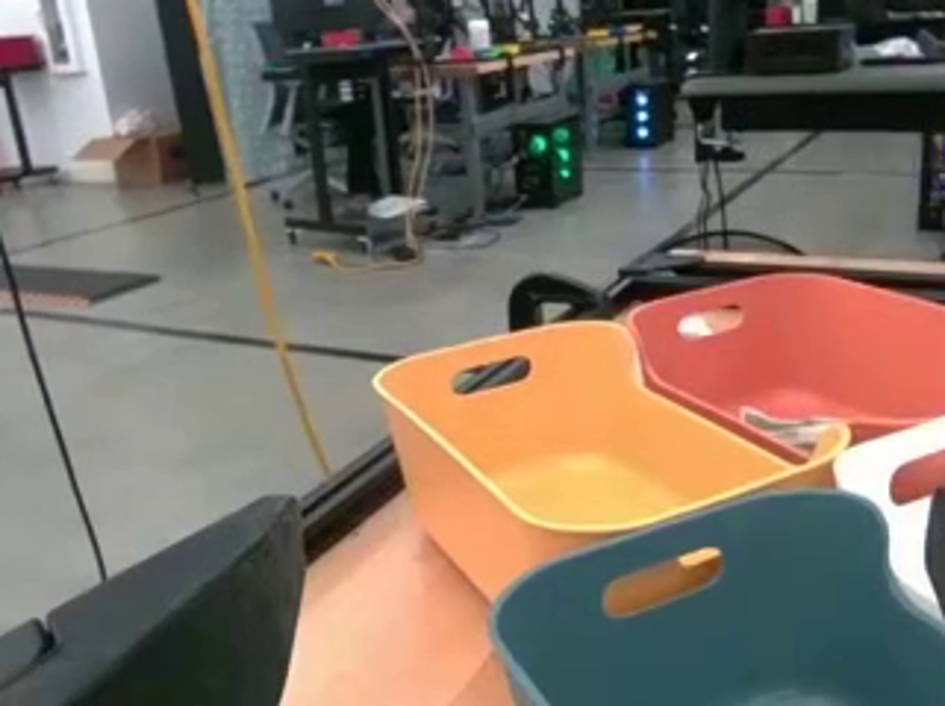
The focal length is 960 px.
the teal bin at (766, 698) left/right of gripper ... Right.
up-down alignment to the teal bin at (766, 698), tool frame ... 0.18 m down.
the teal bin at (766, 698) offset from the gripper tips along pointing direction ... 0.18 m.
